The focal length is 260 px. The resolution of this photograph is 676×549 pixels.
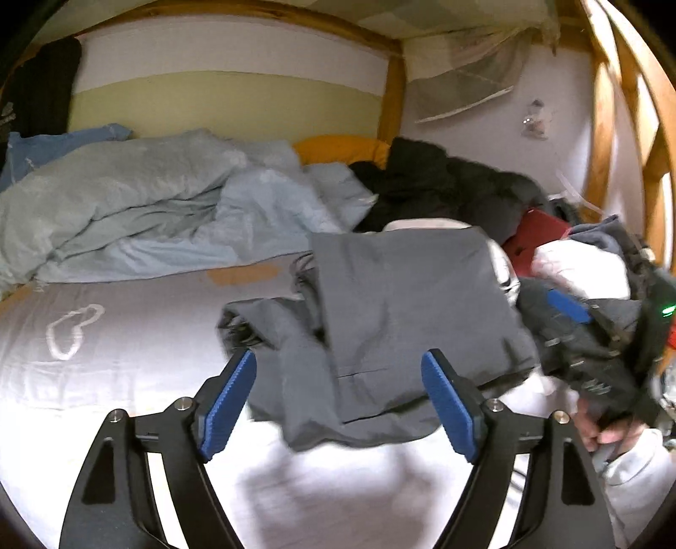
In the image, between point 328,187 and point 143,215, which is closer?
point 143,215

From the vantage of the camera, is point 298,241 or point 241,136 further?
point 241,136

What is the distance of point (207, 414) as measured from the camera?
0.065m

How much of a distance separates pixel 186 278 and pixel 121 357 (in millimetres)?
206

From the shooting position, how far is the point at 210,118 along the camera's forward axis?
762 mm

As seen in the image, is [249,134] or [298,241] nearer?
[298,241]

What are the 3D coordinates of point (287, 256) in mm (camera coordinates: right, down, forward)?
(-101, -51, 542)

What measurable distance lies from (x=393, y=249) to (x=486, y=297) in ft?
0.339

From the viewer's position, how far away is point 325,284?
19.7 centimetres

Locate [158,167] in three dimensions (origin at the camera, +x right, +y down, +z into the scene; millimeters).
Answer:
(-472, -301, 522)

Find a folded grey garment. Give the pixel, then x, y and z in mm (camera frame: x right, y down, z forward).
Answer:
(401, 303), at (53, 18, 205)

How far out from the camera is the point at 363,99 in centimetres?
102.6

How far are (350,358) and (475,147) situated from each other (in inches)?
40.03

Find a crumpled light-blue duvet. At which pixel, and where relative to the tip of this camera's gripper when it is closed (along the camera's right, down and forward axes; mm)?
(127, 203), offset (-489, -216, 312)

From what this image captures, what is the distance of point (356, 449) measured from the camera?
0.627 ft

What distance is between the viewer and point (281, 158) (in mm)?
725

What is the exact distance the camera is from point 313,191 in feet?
1.929

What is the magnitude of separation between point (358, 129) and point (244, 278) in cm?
101.1

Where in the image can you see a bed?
(105, 380)

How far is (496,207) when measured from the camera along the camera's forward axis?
540 mm
